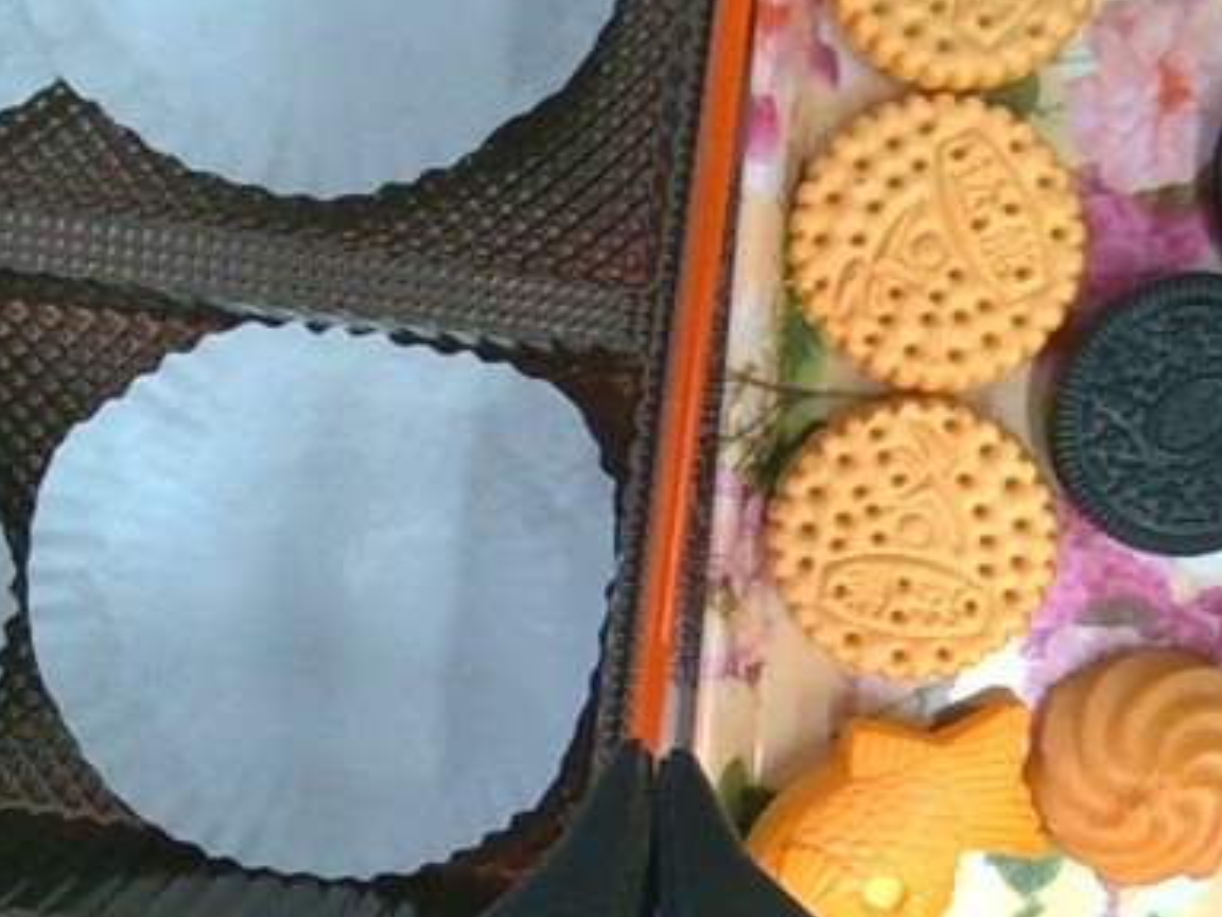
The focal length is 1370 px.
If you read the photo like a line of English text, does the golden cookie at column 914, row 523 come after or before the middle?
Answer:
after
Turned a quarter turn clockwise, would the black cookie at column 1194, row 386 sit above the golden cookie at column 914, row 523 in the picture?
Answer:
no
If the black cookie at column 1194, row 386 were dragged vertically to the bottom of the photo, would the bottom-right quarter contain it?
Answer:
yes
